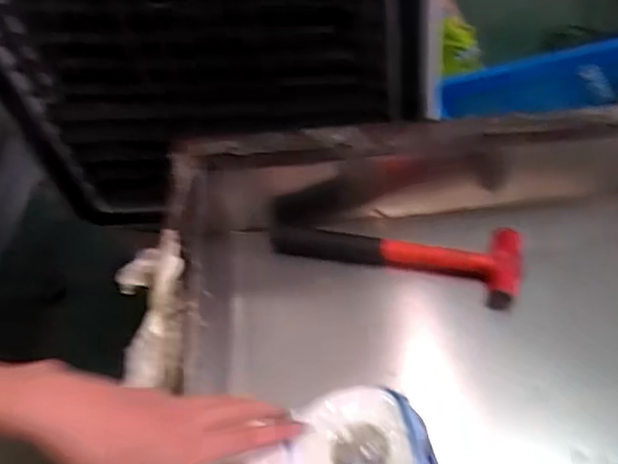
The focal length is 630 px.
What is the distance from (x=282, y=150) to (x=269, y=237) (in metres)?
0.138

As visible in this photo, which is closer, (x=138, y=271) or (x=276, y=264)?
(x=138, y=271)

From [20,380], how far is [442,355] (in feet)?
1.660

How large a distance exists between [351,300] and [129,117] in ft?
1.553

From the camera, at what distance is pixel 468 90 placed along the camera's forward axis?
4.552ft

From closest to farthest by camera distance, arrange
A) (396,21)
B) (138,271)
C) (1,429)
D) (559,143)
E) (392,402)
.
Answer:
(1,429) < (392,402) < (138,271) < (559,143) < (396,21)

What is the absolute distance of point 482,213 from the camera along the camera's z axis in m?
0.846

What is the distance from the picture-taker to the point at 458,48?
74.44 inches

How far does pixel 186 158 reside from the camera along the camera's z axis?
0.723 meters

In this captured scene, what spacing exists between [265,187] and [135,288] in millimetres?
290

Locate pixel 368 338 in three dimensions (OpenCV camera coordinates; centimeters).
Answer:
(7.7, 13.5, 78.9)

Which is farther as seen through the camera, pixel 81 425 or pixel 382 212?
pixel 382 212

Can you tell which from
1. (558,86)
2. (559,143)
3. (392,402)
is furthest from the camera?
(558,86)

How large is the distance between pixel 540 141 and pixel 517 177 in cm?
12.3

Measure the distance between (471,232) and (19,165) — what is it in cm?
81.3

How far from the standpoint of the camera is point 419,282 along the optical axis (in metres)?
0.777

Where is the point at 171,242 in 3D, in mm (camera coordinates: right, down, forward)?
(-136, 12, 672)

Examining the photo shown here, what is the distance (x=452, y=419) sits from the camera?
31.21 inches

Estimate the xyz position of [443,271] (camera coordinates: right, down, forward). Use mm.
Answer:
(170, 50, 773)

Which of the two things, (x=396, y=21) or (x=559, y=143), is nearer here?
(x=559, y=143)

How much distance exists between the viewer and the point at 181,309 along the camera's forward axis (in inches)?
24.39

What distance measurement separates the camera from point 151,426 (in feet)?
1.405

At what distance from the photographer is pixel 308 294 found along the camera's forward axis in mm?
809
